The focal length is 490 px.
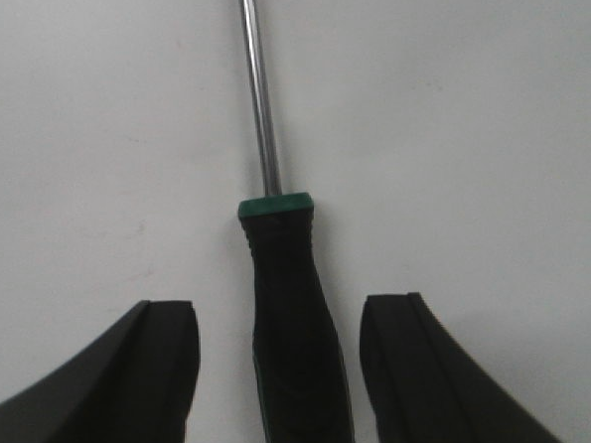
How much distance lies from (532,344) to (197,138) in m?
0.15

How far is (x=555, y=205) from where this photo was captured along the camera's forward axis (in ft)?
0.61

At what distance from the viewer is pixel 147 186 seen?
185 millimetres

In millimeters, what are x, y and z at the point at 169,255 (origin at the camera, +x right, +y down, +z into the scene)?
(-48, 13, 188)

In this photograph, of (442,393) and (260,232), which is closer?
(442,393)

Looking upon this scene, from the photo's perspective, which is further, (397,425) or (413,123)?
(413,123)

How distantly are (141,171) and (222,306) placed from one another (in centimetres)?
6.1

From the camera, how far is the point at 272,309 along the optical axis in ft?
0.52

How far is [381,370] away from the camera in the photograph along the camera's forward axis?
0.09 meters

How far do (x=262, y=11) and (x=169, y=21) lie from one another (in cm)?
3.5

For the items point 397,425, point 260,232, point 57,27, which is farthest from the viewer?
point 57,27

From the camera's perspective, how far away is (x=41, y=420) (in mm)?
67

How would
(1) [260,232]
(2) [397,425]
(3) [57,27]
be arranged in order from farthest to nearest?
1. (3) [57,27]
2. (1) [260,232]
3. (2) [397,425]

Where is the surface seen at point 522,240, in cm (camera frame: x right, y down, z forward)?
(8.4, 0.7, 18.7)

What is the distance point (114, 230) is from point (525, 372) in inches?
6.49

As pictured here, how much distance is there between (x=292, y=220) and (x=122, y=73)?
87mm

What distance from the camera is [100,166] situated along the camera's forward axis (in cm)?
18.4

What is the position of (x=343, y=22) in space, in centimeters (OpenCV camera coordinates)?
(1.7, -7.3, 17.9)

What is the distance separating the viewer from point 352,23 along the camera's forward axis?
179 mm

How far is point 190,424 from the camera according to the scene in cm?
19.5

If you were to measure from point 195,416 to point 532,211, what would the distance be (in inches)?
5.92

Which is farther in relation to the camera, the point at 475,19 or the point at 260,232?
the point at 475,19

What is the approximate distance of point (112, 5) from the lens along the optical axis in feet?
0.58
